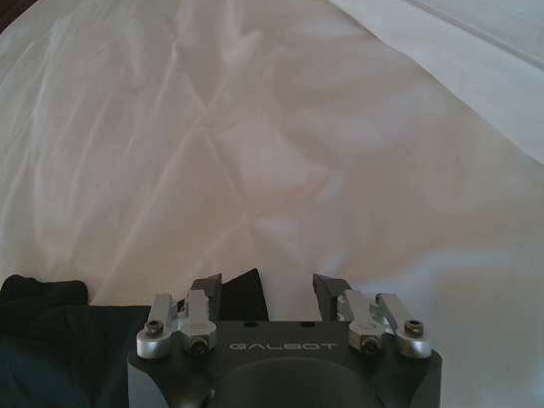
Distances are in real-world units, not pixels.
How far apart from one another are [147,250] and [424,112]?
235mm

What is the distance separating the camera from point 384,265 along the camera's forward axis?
0.696 ft

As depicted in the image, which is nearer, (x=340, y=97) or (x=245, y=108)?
(x=340, y=97)

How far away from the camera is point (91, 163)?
43.1cm

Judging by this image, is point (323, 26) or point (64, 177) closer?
point (323, 26)

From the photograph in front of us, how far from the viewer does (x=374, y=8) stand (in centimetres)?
28.8

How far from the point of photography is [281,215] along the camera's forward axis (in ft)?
0.86

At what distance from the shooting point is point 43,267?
15.30 inches

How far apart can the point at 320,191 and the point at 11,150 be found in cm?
53.3

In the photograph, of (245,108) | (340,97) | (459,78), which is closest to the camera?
(459,78)

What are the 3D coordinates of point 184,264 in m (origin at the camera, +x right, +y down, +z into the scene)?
(-0.066, 0.046, 0.291)

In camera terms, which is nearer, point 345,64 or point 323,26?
point 345,64

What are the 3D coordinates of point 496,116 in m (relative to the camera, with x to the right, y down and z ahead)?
(0.121, -0.047, 0.214)

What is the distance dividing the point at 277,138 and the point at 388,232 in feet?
0.40

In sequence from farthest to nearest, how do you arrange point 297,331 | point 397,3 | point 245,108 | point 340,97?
1. point 245,108
2. point 340,97
3. point 397,3
4. point 297,331

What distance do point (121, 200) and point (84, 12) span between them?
0.55m

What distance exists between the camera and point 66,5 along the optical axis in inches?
34.59

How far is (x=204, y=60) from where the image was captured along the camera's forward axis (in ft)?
1.39

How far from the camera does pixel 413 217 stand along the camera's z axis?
0.22m

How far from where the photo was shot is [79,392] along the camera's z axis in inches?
9.27

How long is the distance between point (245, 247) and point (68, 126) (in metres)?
0.37

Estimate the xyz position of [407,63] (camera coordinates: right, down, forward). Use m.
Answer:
(0.098, -0.103, 0.286)

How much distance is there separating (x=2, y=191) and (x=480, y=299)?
0.57m
